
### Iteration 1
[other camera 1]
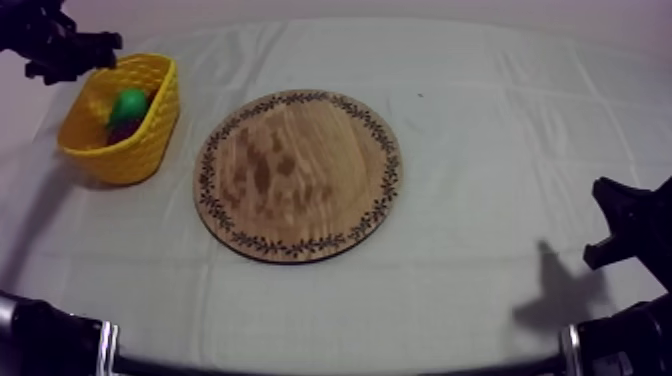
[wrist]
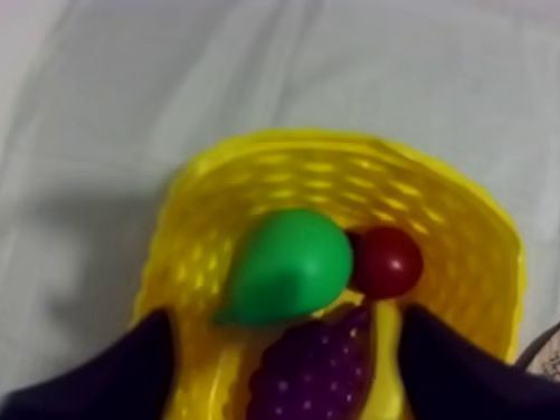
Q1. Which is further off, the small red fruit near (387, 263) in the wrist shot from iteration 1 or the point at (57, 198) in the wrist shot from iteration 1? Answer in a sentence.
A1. The point at (57, 198) in the wrist shot from iteration 1 is further away.


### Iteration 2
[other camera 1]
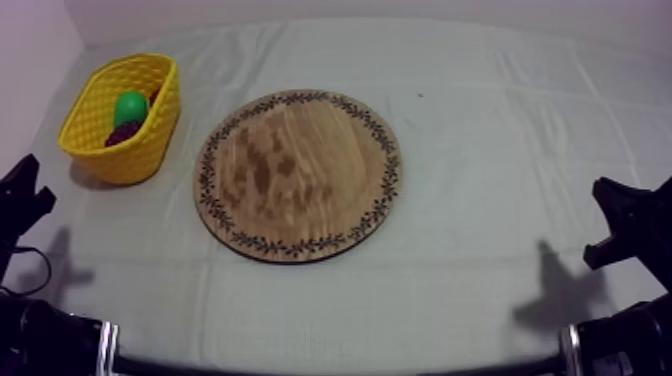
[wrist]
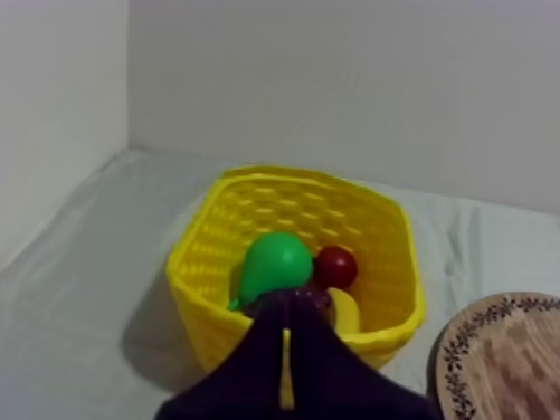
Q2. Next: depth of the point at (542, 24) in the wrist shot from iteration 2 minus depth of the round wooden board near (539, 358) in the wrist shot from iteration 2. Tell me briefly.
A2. 6.6 inches farther.

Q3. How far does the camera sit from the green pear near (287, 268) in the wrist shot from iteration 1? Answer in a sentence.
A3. The depth is 10.4 inches.

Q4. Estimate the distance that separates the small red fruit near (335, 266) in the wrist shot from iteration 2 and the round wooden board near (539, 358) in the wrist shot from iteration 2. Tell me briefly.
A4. Estimated: 9.7 inches.

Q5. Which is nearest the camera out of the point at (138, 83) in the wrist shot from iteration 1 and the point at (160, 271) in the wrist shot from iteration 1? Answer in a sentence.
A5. The closer one is the point at (160, 271) in the wrist shot from iteration 1.

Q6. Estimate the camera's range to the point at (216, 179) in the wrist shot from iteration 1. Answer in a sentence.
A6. The camera is 9.3 inches from the point at (216, 179) in the wrist shot from iteration 1.

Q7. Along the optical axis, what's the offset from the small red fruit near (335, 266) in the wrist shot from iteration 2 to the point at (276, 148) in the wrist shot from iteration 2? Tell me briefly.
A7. 11.2 inches farther.

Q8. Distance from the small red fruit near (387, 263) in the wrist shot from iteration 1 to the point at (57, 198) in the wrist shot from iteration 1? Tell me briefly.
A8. About 10.9 inches apart.

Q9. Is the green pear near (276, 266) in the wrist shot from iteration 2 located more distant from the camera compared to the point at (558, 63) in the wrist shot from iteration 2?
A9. Nope.

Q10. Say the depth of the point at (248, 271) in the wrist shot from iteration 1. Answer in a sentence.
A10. It's roughly 10.7 inches from the lens.

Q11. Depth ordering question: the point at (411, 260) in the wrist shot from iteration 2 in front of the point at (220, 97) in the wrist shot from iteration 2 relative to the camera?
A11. Yep.

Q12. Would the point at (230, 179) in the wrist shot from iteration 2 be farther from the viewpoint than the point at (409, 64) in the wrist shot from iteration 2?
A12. Nope.

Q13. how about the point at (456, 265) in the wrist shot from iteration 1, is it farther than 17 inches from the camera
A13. Nope.

